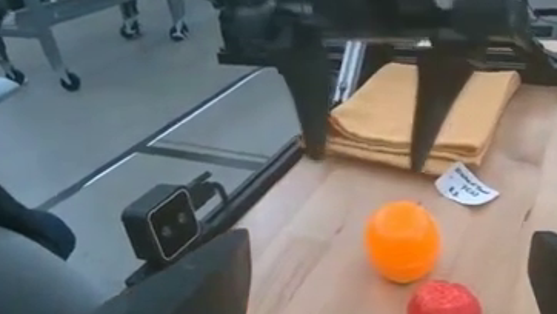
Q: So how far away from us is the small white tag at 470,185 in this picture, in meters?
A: 0.421 meters
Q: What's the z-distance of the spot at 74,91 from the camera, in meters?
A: 3.778 meters
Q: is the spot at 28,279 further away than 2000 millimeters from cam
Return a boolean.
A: false
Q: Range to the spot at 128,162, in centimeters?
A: 266.8 centimeters
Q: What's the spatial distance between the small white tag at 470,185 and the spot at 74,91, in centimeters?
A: 374.6 centimeters
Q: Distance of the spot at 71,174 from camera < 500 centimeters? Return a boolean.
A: true
